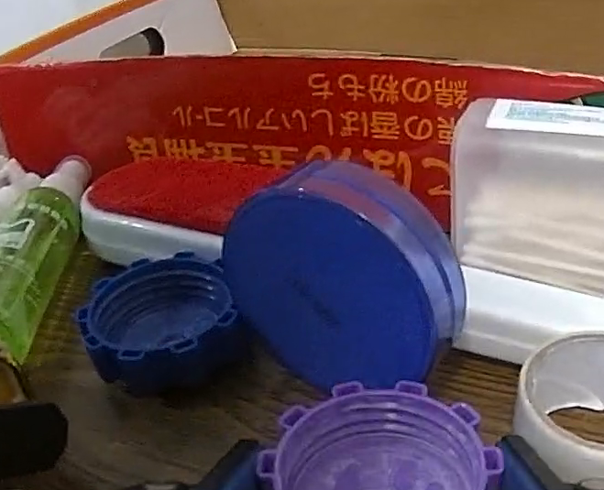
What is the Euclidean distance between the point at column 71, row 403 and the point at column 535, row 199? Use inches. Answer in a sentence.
The estimated distance from the point at column 535, row 199 to the point at column 71, row 403 is 6.1 inches.
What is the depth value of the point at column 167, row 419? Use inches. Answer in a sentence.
The distance between the lens and the point at column 167, row 419 is 7.5 inches.
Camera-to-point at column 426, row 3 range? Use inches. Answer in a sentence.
The estimated depth of the point at column 426, row 3 from the camera is 17.0 inches.
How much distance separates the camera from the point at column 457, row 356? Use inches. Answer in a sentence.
The point at column 457, row 356 sits 7.8 inches from the camera.
